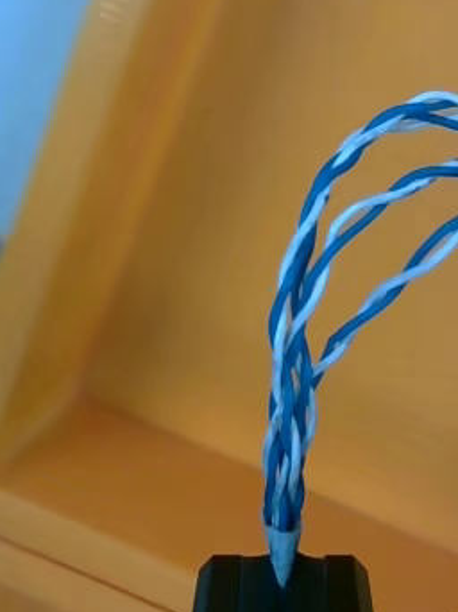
1. Please verify whether the lens is less than 10 inches from the spot at pixel <65, 90>. Return JSON.
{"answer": true}
2. Please verify whether the lens is less than 6.6 inches from the spot at pixel <229, 550>. Return JSON.
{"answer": false}
3. Please verify whether the lens is less than 7 inches from the spot at pixel <210, 430>. Return JSON.
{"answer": false}
4. Please verify whether the lens is less than 7 inches from the spot at pixel <174, 512>. Return JSON.
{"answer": false}
5. Please verify whether the lens is less than 20 inches from the spot at pixel <260, 56>. Return JSON.
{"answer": true}
6. Please verify whether the lens is less than 23 inches from the spot at pixel <394, 101>. Return JSON.
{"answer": true}
